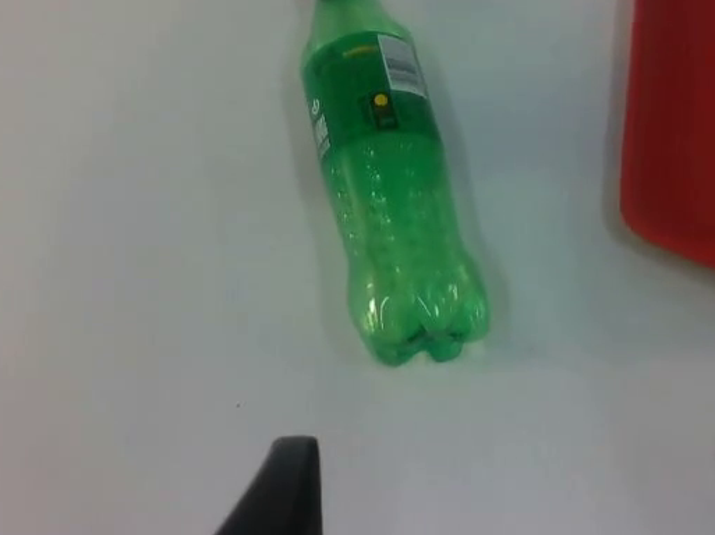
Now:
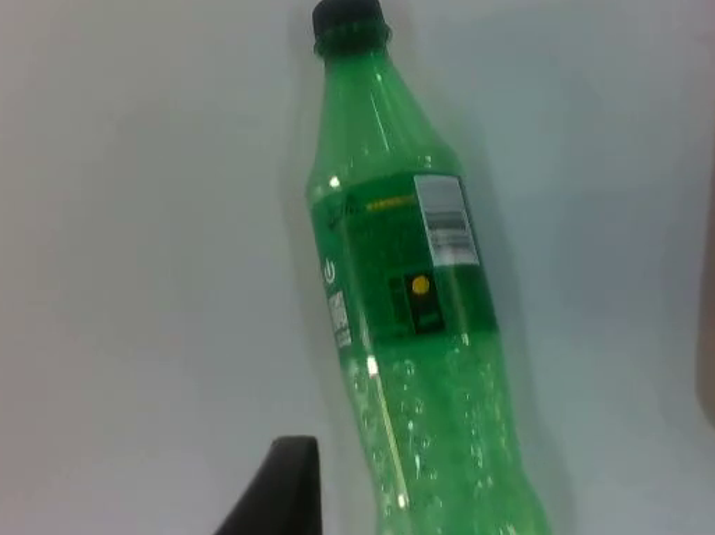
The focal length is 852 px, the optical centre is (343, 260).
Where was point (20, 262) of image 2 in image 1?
[81, 138]
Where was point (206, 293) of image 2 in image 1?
[223, 157]
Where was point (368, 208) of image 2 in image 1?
[344, 54]
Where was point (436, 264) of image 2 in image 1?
[393, 88]
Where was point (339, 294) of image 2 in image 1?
[321, 118]
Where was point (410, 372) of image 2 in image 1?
[372, 153]
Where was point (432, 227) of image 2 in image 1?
[391, 67]
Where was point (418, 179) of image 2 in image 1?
[380, 36]
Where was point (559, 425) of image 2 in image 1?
[495, 241]
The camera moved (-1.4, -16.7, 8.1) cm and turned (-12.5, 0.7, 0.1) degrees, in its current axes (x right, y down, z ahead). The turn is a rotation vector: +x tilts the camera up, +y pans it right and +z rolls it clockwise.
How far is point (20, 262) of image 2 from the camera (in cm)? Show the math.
Same point in image 1: (81, 138)
Lens distortion: small
Without the rotation = (81, 138) rotated by (12.5, -0.7, -0.1) degrees = (54, -61)
Parallax in y = -61 - 262 = -323 px
Pixels from centre = -61 - 260 = -321 px
Depth = (focal length × move down - pixels from centre × move ahead) / parallax = (852 × (-16.7) - (-321) × 8.1) / (-323) = (-14228.4 - (-2600.1)) / (-323) = -11628.3 / (-323) = 36.0 cm
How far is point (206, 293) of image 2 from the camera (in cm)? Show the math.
Same point in image 1: (223, 157)
Lens distortion: small
Without the rotation = (223, 157) rotated by (12.5, -0.7, -0.1) degrees = (205, -40)
Parallax in y = -40 - 293 = -333 px
Pixels from centre = -40 - 260 = -300 px
Depth = (focal length × move down - pixels from centre × move ahead) / parallax = (852 × (-16.7) - (-300) × 8.1) / (-333) = (-14228.4 - (-2430)) / (-333) = -11798.4 / (-333) = 35.4 cm
